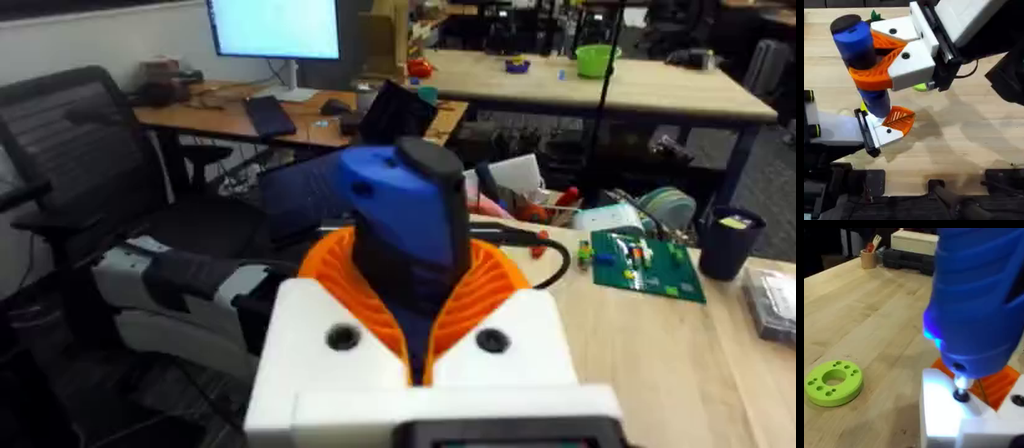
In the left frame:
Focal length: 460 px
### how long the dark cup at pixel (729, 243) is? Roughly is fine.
121 millimeters

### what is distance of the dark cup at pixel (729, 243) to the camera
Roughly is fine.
704 millimeters

